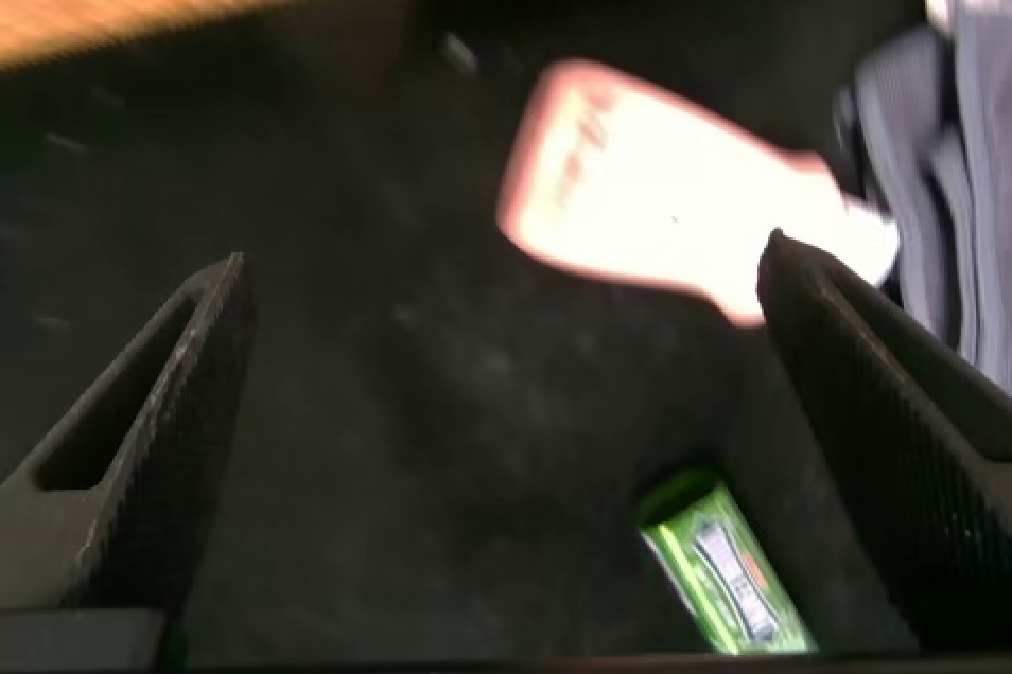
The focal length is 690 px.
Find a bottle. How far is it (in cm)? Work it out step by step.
Pixel: (667, 198)
Edges: (670, 290), (733, 123)
Size in pixels = √((733 - 670)² + (290 - 123)²) = 178 px
Physical size ≈ 5.0 cm
Distance from the camera = focal length · physical size / size in pixels = 690 · 5.0 / 178 = 19.4 cm
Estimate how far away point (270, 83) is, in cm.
19.7
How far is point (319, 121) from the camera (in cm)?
20.0
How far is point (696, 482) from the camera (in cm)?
22.3
